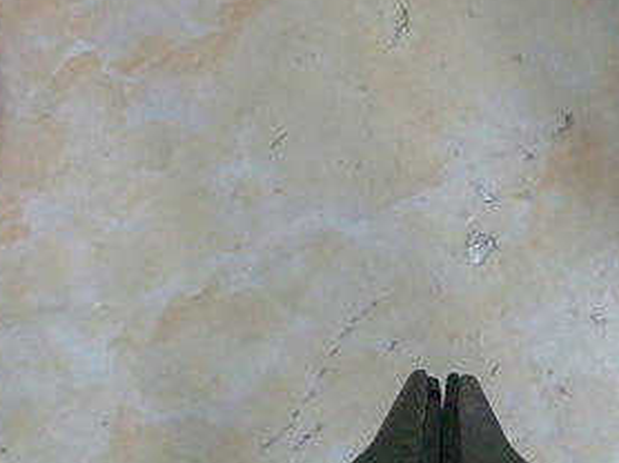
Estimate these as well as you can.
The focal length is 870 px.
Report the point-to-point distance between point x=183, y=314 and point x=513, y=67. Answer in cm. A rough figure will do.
~11 cm
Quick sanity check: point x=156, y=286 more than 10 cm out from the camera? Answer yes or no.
yes
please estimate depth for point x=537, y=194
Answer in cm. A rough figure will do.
~24 cm
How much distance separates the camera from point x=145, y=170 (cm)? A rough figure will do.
~24 cm
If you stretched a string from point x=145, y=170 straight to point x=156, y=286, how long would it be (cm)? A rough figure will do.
~3 cm
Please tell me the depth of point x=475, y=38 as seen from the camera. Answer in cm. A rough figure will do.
~24 cm
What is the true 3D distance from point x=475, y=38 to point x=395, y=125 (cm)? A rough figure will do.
~3 cm
